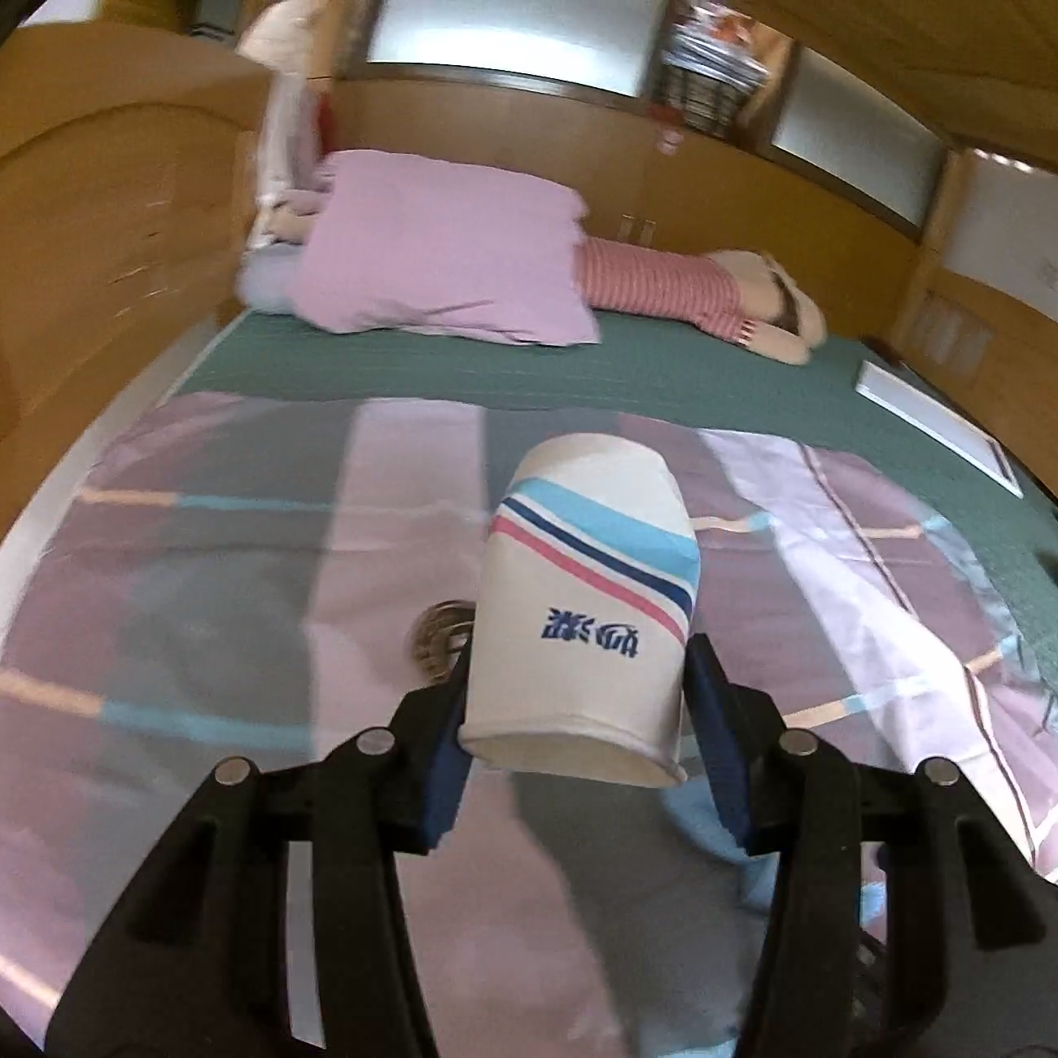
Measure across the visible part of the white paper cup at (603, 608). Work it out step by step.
Physical size ≈ 4.8 cm
Edge pixels: (479, 593), (692, 619)
Size in the image = √((692 - 479)² + (619 - 593)²) = 215 px
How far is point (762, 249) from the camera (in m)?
1.264
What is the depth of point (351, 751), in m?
0.071
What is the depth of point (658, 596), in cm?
10.9
